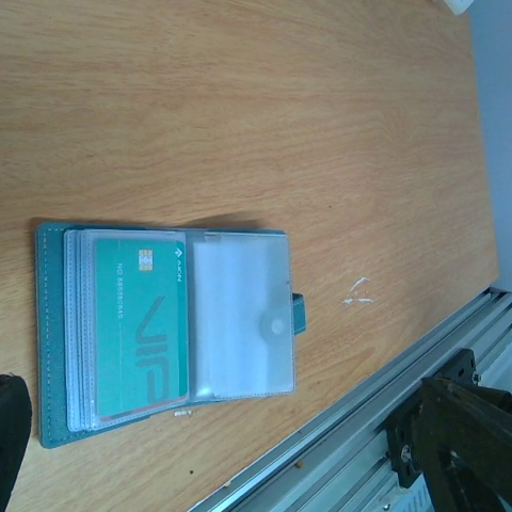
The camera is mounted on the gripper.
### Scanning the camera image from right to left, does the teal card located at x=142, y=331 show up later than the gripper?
yes

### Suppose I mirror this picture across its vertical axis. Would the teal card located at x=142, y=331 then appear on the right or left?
right

